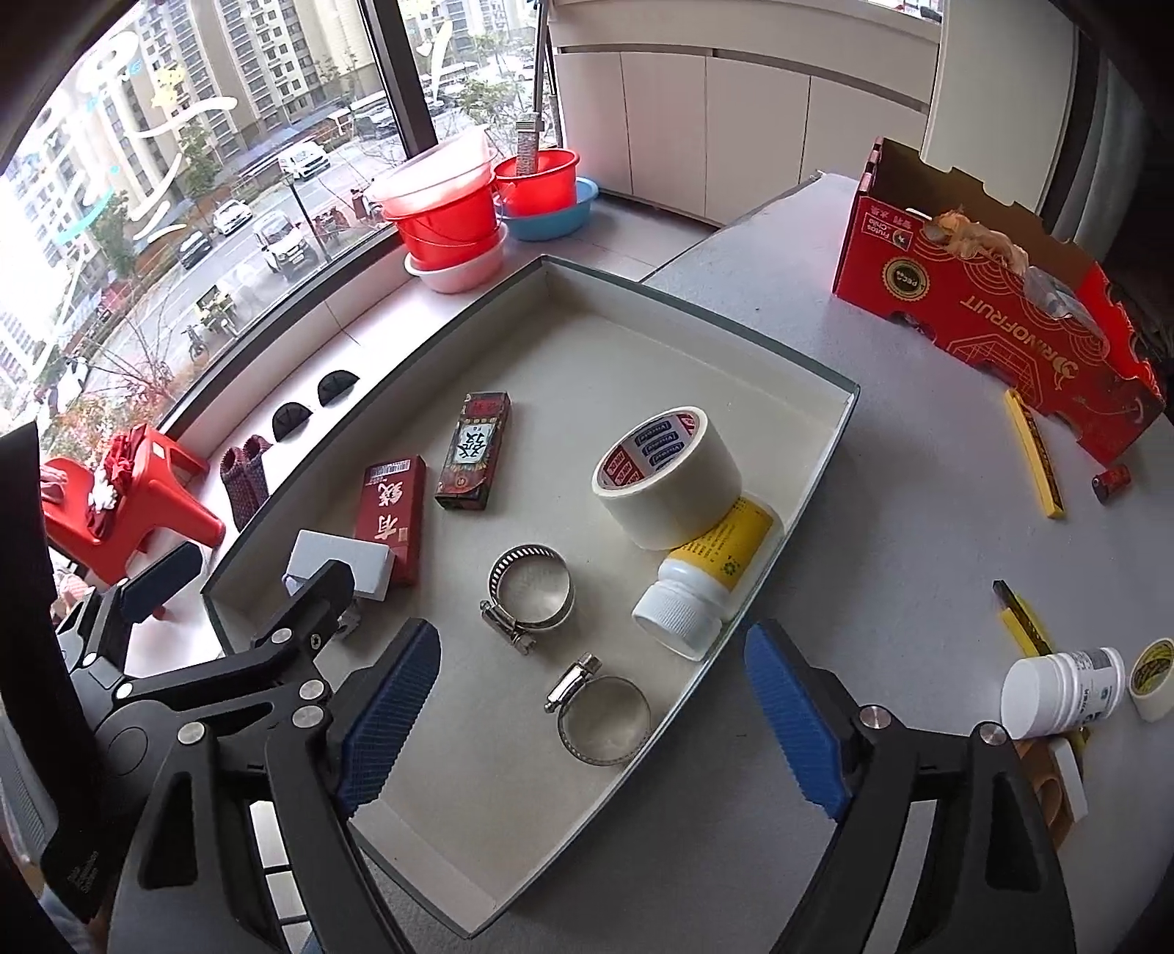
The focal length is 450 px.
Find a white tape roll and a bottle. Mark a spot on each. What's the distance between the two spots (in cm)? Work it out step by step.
White tape roll: at (670, 478), depth ≈ 14.9 cm
Bottle: at (703, 581), depth ≈ 15.1 cm
Difference in the image plane ≈ 3.7 cm
Depth difference = 15.1 - 14.9 = 0.2 cm
Straight-line distance = √(difference in the image plane² + depth difference²) = √(3.7² + 0.2²) = 3.7 cm
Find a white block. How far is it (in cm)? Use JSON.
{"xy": [368, 561], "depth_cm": 17.7}
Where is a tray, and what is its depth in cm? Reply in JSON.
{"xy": [483, 800], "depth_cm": 15.0}
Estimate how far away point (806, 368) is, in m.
0.200
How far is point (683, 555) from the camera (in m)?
0.159
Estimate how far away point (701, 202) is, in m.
1.134
